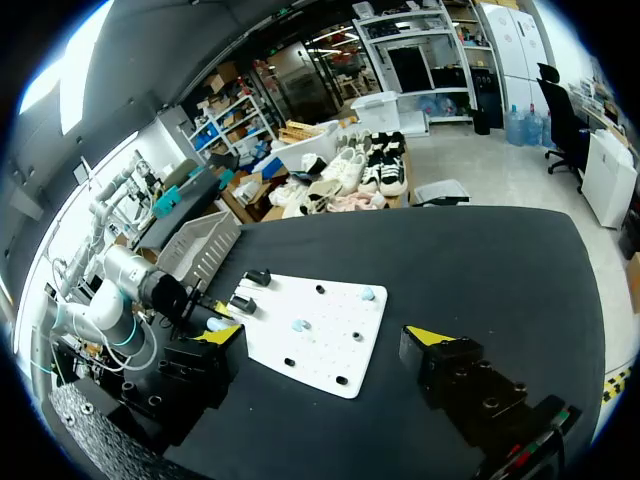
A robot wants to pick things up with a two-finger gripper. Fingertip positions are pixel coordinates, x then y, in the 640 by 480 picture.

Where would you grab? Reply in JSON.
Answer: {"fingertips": [[258, 269], [265, 292]]}

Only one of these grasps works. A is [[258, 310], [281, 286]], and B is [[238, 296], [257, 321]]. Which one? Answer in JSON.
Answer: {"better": "B", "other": "finger_hits_object"}

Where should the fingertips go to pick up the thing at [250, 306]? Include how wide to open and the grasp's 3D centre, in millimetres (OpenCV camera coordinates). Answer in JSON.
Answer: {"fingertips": [[245, 320], [248, 295]], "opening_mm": 54, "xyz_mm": [-141, 102, 356]}

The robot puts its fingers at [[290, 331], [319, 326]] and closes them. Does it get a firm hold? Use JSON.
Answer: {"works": true}

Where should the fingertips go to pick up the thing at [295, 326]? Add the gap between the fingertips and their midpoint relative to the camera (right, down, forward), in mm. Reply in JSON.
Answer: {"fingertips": [[294, 315], [317, 345]], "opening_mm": 65, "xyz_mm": [-27, 110, 281]}

